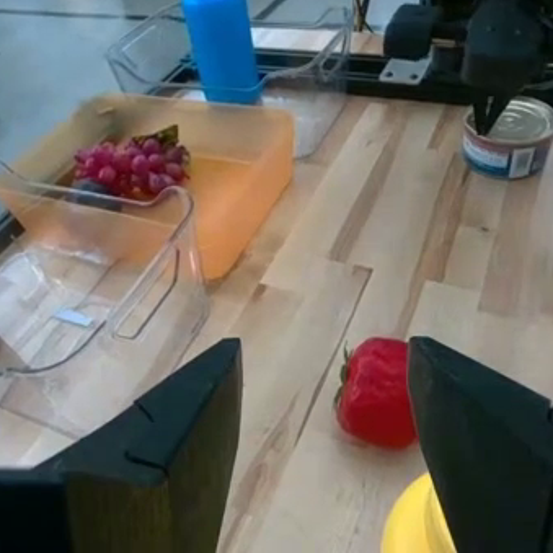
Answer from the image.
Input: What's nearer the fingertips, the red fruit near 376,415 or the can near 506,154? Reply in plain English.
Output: I'd say the red fruit.
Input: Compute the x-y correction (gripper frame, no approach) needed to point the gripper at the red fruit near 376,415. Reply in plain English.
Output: Go 45 mm to the right and 132 mm down.
